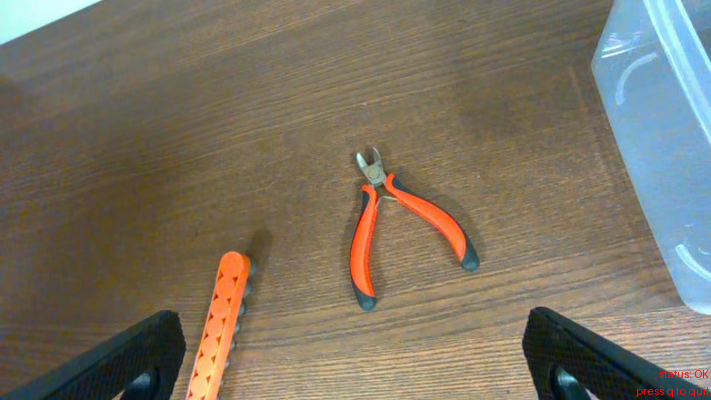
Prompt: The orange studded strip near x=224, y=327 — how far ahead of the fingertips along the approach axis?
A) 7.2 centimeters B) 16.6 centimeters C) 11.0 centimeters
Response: C

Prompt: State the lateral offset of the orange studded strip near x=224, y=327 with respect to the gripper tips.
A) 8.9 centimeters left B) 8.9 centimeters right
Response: A

